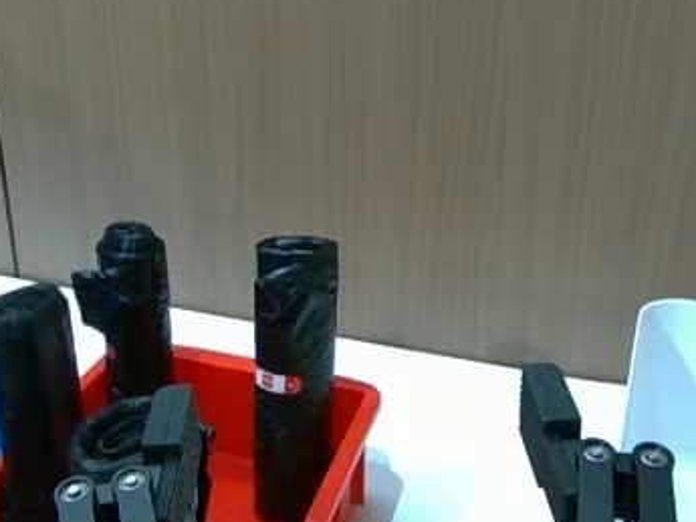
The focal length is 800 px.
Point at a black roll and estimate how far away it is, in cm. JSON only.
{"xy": [297, 271], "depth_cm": 41.8}
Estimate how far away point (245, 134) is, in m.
0.629
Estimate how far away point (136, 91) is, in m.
0.648
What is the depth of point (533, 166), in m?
0.564
